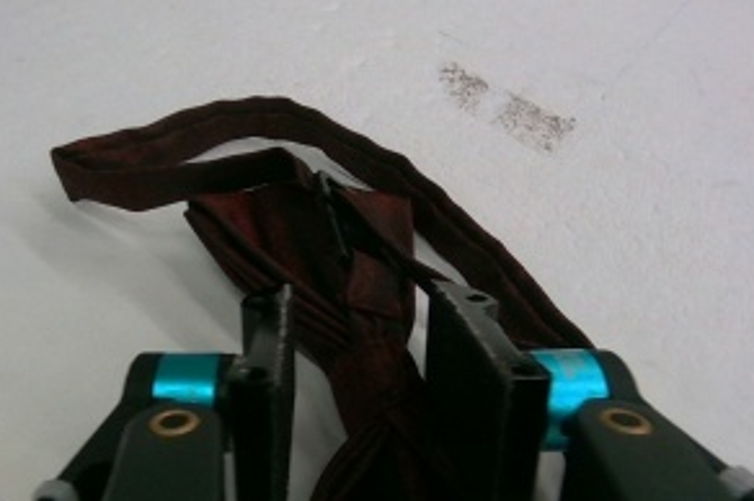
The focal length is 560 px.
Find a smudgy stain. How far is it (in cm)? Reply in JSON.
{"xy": [530, 122], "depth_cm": 18.8}
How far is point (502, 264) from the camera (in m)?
0.136
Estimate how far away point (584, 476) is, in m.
0.063
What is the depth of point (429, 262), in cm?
13.9
